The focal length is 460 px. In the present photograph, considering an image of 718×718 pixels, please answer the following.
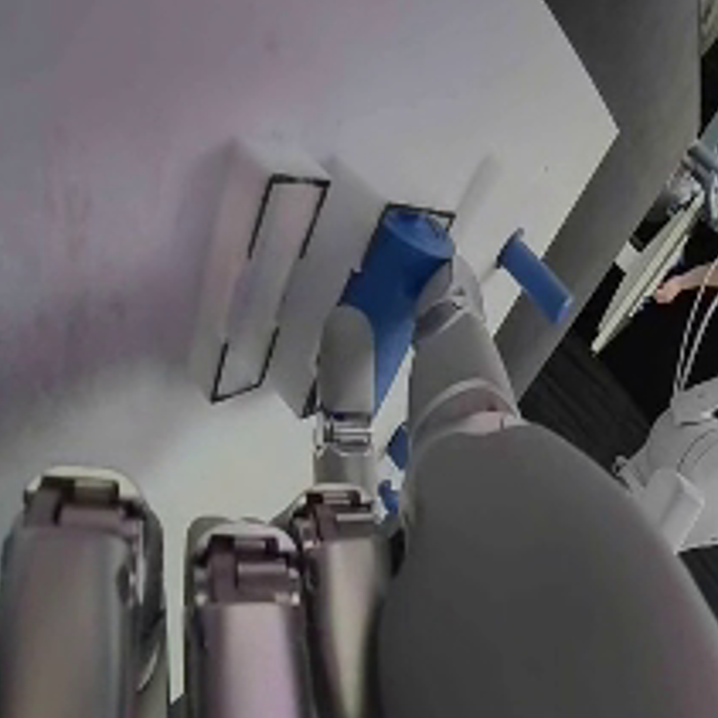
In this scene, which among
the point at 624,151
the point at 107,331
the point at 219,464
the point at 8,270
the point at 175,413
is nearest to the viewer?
the point at 8,270

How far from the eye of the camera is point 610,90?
236 millimetres

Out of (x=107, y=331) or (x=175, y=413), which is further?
(x=175, y=413)

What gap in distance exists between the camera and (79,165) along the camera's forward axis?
7.7 cm

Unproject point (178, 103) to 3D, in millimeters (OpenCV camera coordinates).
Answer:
(-36, -41, 85)

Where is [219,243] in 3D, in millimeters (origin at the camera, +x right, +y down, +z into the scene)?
(-34, -23, 111)

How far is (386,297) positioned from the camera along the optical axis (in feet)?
0.44

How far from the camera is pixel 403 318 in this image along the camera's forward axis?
137 millimetres

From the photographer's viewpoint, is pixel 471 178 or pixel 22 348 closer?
pixel 22 348

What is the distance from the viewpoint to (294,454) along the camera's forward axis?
0.708 ft

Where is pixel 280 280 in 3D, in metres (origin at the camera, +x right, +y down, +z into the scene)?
(-0.021, -0.017, 0.123)

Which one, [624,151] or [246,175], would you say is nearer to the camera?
[246,175]

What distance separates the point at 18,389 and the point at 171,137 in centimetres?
5.4

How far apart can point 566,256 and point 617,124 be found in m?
0.12

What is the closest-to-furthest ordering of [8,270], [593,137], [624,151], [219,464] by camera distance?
[8,270] < [219,464] < [593,137] < [624,151]

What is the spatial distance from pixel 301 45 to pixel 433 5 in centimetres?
4.4

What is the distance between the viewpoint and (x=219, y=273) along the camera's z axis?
113 mm

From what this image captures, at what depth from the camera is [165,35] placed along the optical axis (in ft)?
0.25

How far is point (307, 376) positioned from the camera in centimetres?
15.3

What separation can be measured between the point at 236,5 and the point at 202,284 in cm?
5.5

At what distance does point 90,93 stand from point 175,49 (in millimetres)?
17

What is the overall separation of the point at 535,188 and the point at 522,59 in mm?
89

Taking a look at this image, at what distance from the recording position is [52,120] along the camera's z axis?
2.69 inches
